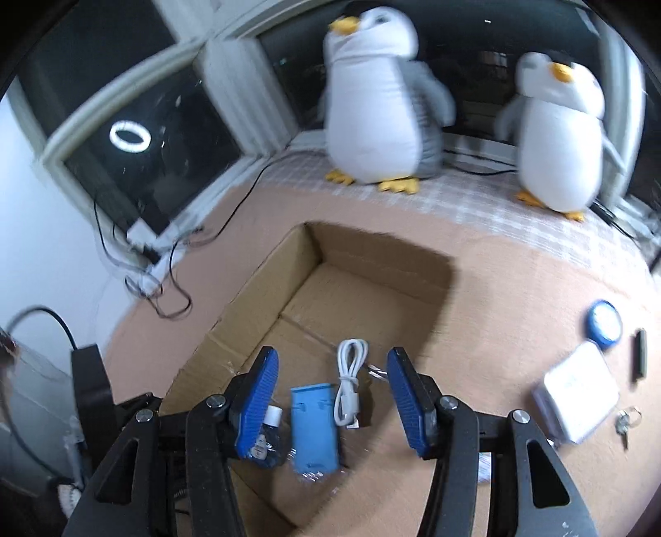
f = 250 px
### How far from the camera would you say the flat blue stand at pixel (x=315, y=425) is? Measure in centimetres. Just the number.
18.9

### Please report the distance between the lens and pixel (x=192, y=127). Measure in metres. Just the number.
0.443

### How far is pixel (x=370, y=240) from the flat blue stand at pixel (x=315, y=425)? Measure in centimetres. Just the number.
16.7

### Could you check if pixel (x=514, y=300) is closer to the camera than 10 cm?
Nope.

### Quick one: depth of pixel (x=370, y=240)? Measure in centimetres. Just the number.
22.4

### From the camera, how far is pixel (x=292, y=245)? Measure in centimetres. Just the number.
25.9

